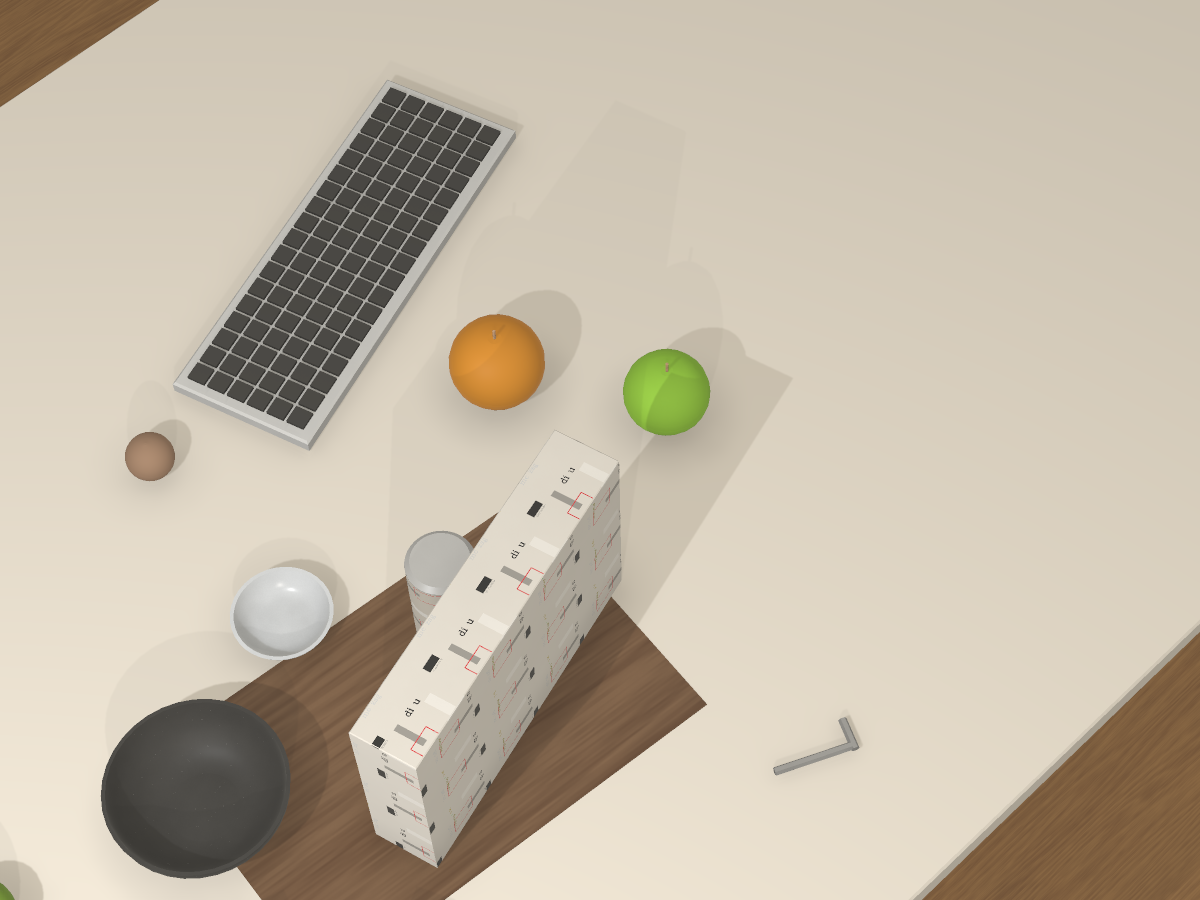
What is the true 3D distance from the surface at (446, 186) to the ball at (149, 456), in m? Number only. -> 0.36
Estimate the true distance between the keyboard at (345, 265) and the box at (491, 649). [m] Number only. -> 0.50
is the camera less than 4 metres away from the surface at (399, 828) -> Yes
At what distance from the camera does the surface at (741, 641) appear, in m? Number only. -> 1.83
Check whether the ball at (149, 456) lies at a greater depth than the box at (491, 649). -> Yes
Checking: how far is the hex key at (823, 754) from the surface at (89, 786), in m? Number only. -> 0.55
What is the distance between the surface at (580, 461) and the surface at (576, 231), measured point to point, in m? Number only. -> 0.39
